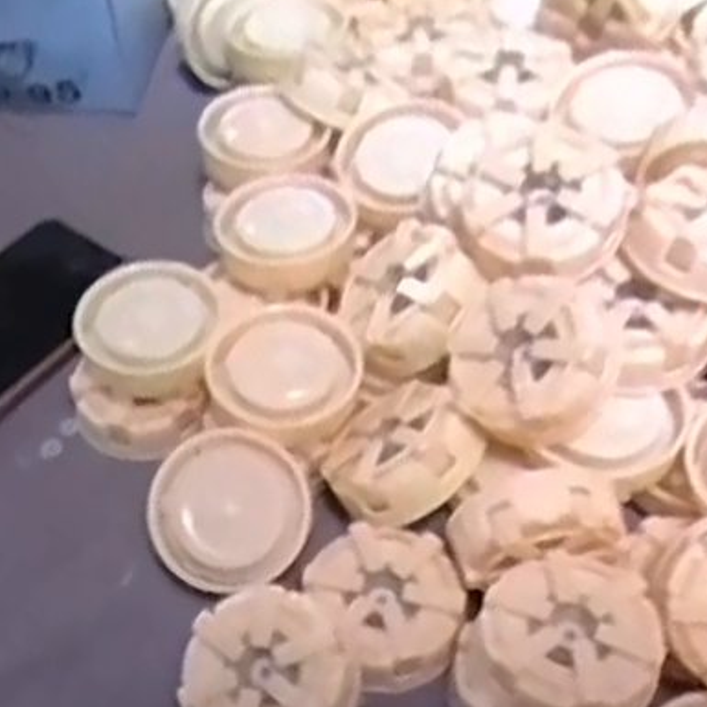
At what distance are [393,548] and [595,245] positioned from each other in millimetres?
146

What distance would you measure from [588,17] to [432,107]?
0.09 m

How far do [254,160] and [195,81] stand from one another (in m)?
0.14

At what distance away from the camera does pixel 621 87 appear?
0.62m

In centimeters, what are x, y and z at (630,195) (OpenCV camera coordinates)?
(11.5, -6.5, 54.2)

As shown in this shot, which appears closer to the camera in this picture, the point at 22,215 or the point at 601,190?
the point at 601,190

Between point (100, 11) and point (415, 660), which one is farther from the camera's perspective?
point (100, 11)

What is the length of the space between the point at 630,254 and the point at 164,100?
0.34 meters

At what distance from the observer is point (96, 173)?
2.318 feet

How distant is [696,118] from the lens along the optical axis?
578 mm

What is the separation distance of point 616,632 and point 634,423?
101 mm

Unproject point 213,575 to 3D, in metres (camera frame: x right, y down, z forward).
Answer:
(-0.058, 0.093, 0.504)

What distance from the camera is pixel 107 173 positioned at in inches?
27.88

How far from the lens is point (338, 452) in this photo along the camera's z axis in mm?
535

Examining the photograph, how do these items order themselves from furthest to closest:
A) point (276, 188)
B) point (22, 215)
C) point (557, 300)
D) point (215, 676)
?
point (22, 215) → point (276, 188) → point (557, 300) → point (215, 676)

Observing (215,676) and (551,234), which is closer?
(215,676)

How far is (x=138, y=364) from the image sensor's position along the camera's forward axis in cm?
54.3

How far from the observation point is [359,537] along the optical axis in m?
0.51

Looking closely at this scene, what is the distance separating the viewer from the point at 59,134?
72.1 cm

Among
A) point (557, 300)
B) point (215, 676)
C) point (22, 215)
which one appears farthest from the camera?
point (22, 215)

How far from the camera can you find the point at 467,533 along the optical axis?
0.49 meters

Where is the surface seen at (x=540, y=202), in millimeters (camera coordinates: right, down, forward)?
(77, -62, 536)

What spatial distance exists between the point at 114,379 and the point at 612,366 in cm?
21.7
